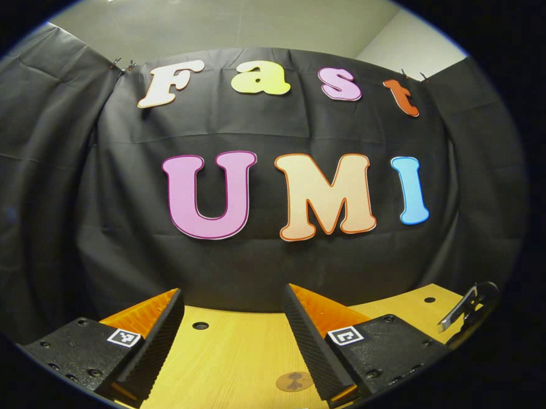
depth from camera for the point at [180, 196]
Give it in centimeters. 57.7
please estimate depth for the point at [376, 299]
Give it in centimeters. 59.7
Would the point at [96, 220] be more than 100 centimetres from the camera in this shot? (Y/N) N.
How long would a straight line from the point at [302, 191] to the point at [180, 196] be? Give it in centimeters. 38.4
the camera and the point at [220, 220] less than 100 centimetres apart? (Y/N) Y.
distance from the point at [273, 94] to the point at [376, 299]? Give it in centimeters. 94.5
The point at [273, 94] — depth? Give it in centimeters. 62.5
